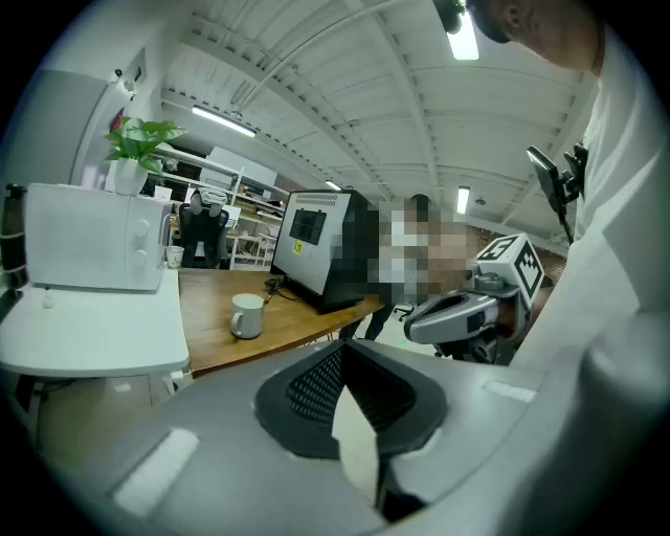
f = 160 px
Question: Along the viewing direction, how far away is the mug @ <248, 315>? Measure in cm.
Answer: 33.7 cm

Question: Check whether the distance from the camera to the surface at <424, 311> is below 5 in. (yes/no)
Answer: no

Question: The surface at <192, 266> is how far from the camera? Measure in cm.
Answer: 129.8 cm

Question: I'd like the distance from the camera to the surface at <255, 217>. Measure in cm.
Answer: 312.4 cm

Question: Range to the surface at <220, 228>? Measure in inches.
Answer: 57.3 in

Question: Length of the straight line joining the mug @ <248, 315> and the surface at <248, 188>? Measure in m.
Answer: 3.625 m

